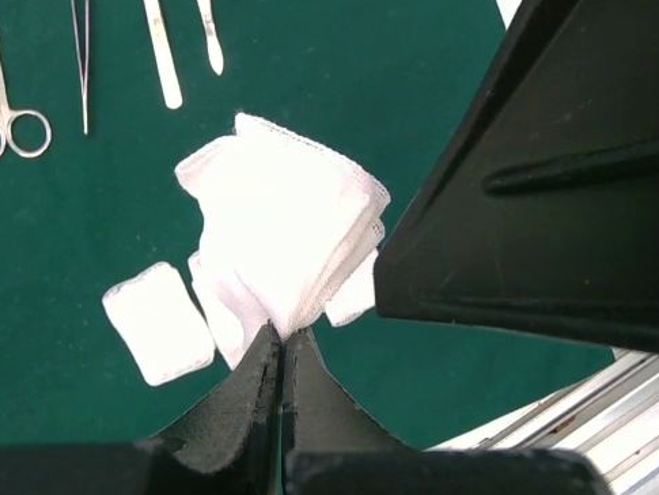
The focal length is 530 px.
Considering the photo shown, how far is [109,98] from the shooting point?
32.2 centimetres

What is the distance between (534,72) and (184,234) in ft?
0.916

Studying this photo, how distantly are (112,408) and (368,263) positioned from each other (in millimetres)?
186

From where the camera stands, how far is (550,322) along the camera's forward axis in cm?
7.5

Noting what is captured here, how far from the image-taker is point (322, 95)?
34.4 centimetres

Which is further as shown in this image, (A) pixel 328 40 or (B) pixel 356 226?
(A) pixel 328 40

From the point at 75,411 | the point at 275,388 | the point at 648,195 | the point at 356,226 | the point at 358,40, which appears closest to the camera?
the point at 648,195

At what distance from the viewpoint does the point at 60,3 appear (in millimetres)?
316

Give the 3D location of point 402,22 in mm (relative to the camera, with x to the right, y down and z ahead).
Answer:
(49, -150, 353)

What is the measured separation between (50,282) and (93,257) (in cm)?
2.9

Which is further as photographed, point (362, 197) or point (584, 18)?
point (362, 197)

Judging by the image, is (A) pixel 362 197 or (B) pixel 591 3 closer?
(B) pixel 591 3

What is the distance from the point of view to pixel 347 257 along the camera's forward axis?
0.425 feet

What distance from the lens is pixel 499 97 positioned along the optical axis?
0.274ft

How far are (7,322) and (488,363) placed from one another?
1.015 ft

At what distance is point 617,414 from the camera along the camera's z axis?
1.263ft

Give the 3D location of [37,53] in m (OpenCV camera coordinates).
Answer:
(-0.178, -0.118, 0.315)

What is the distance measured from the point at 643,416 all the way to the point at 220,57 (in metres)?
0.389

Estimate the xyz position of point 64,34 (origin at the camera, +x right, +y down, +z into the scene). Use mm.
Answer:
(-162, -130, 317)

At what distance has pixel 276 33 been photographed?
0.339 metres

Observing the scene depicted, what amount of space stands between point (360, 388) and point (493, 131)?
0.287m

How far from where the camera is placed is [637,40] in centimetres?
6.9

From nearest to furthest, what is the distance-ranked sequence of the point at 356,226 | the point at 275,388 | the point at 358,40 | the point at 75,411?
1. the point at 275,388
2. the point at 356,226
3. the point at 75,411
4. the point at 358,40
